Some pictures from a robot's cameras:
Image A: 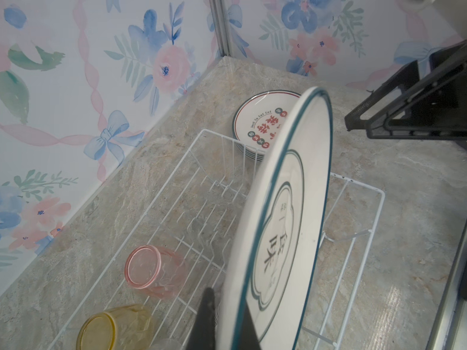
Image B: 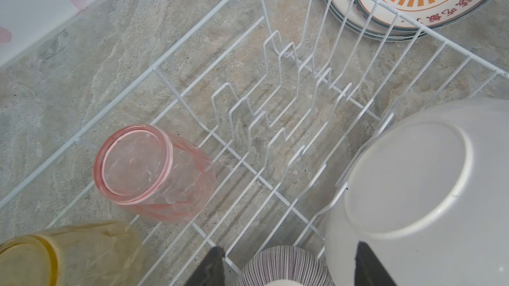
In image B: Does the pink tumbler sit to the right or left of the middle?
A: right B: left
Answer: B
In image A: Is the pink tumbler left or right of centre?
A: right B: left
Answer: B
